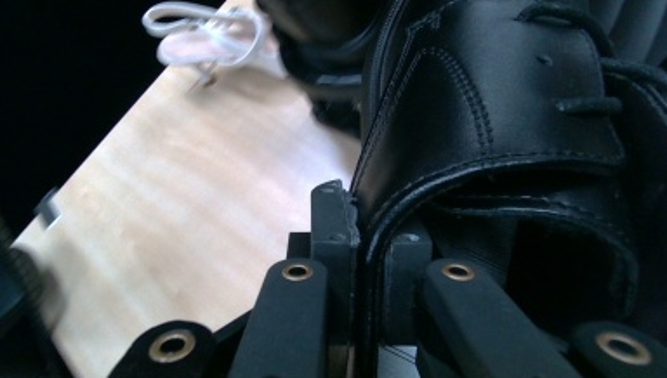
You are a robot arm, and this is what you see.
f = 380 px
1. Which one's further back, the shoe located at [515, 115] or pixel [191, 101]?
That would be pixel [191, 101].
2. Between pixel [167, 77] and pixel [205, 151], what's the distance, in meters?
About 0.161 meters.
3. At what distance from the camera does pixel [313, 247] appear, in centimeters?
It's about 8.3 centimeters away.
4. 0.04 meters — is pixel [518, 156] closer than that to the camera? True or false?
False
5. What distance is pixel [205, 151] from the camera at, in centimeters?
Roughly 44.1 centimeters.
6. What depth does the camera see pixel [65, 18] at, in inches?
The depth is 23.6 inches.
